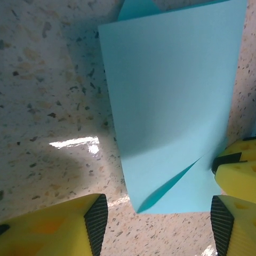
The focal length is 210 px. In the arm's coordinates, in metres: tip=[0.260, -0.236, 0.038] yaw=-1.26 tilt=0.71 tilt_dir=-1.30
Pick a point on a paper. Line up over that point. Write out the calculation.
Paper: at (173, 106)
Going straight down, the gripper lands at: (125, 171)
Error right in the image ≈ 0.032 m
Error up in the image ≈ 0.031 m
Image right, in the arm's axes = (cos(yaw), sin(yaw)) = (cos(-1.26), sin(-1.26)) = (0.306, -0.952)
Image up, in the arm's axes = (-sin(yaw), cos(yaw)) = (0.952, 0.306)
Move = error right * image right + error up * image up = 0.032 * (0.306, -0.952) + 0.031 * (0.952, 0.306) = (0.039, -0.021) m
Goal = tip + move = (0.260, -0.236) + (0.039, -0.021) = (0.299, -0.257) m
Length of the move = sqrt(0.039^2 + (-0.021)^2) = 0.044 m
Lined up already (within 0.02 m)? 0.044 >= 0.02, so no
